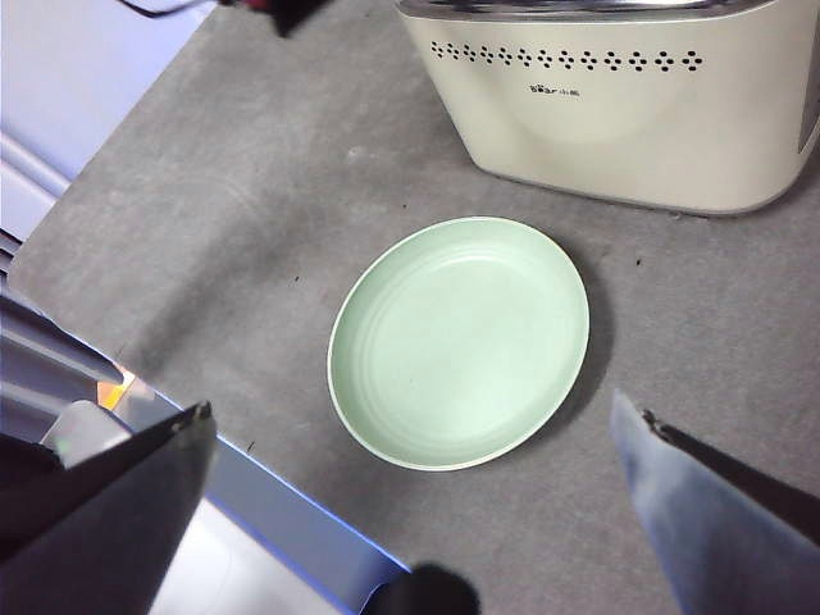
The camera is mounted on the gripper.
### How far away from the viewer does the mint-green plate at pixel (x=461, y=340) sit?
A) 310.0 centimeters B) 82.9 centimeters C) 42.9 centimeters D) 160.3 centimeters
C

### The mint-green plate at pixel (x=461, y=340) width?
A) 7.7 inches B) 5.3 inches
A

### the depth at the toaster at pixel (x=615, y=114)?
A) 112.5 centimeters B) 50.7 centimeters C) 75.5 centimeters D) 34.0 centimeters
D

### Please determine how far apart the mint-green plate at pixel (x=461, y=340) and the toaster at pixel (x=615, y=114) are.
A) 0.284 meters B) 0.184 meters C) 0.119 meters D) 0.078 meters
B

